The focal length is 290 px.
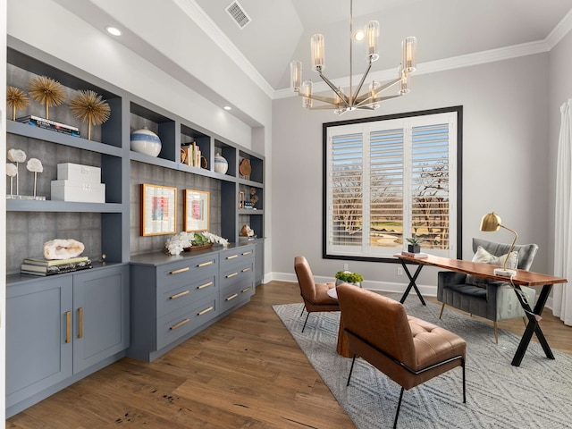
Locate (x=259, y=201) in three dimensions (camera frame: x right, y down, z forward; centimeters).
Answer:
(-49, -24, 536)

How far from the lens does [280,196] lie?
5.59 meters

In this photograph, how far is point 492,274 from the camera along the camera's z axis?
282 cm

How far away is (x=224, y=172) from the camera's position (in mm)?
4266

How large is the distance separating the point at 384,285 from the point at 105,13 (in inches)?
196

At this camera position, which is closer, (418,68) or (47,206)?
(47,206)

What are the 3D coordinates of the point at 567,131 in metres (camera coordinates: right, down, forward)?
(3.49, -1.03, 3.57)

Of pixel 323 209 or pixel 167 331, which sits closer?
pixel 167 331

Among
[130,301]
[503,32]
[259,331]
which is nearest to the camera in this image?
[130,301]

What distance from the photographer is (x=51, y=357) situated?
6.61ft

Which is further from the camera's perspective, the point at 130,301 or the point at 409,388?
the point at 130,301

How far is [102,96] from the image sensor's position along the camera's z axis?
2582mm

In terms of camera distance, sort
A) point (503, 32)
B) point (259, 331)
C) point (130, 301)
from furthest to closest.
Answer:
point (503, 32) > point (259, 331) > point (130, 301)

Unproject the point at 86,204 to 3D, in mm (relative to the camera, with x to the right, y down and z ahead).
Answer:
(-1598, -82, 2299)

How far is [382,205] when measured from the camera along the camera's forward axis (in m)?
4.89

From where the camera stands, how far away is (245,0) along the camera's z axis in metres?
3.64

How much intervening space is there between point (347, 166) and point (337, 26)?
86.0 inches

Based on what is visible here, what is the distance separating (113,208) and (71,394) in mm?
1433

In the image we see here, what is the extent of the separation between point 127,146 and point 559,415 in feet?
12.7

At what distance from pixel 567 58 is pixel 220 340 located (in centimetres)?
551

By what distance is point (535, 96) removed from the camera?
4.17 m

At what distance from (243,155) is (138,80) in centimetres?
232

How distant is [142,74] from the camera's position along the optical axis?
3092mm
